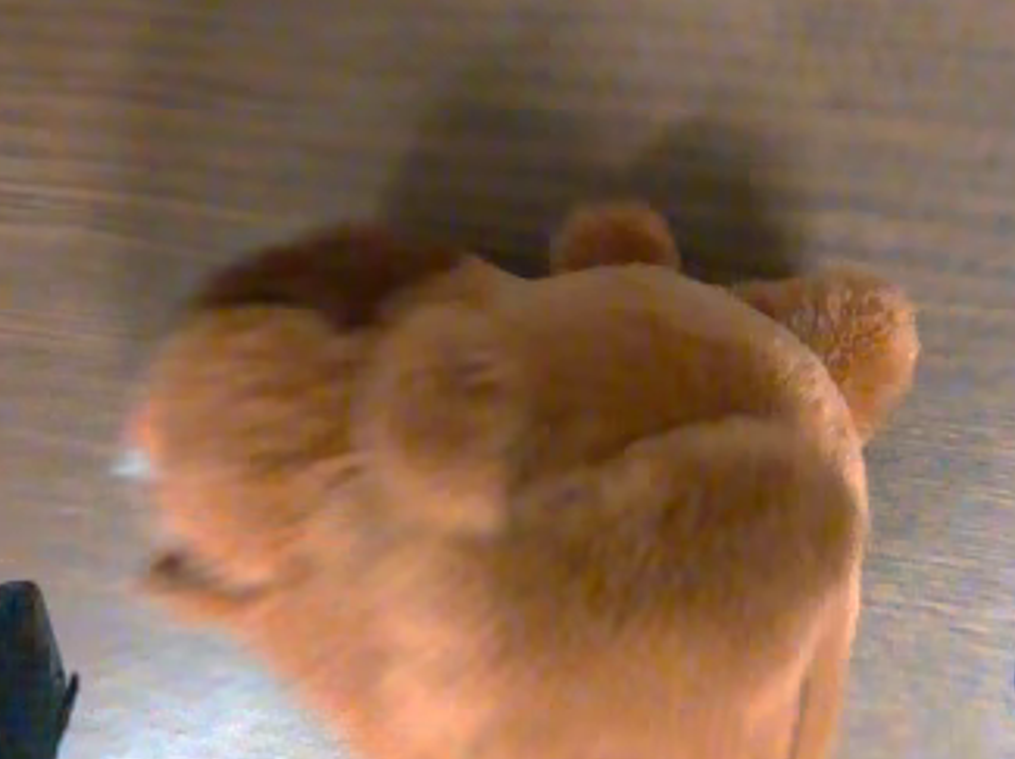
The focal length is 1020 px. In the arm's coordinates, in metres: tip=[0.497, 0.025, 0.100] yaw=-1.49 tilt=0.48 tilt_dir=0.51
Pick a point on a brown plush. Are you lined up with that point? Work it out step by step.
Brown plush: pixel (510, 491)
Going straight down, the gripper lands at: (597, 544)
Error right in the picture ≈ -0.012 m
Error up in the picture ≈ 0.005 m
Picture right, in the arm's axes = (cos(yaw), sin(yaw)) = (cos(-1.49), sin(-1.49)) = (0.081, -0.997)
Picture up, in the arm's axes = (-sin(yaw), cos(yaw)) = (0.997, 0.081)
Move = error right · picture right + error up · picture up = -0.012 · (0.081, -0.997) + 0.005 · (0.997, 0.081) = (0.004, 0.012) m
New position = tip + move = (0.497, 0.025) + (0.004, 0.012) = (0.501, 0.037) m
Length of the move = √(0.004² + 0.012²) = 0.013 m
Lined up (within 0.02 m)? 0.013 < 0.02, so yes
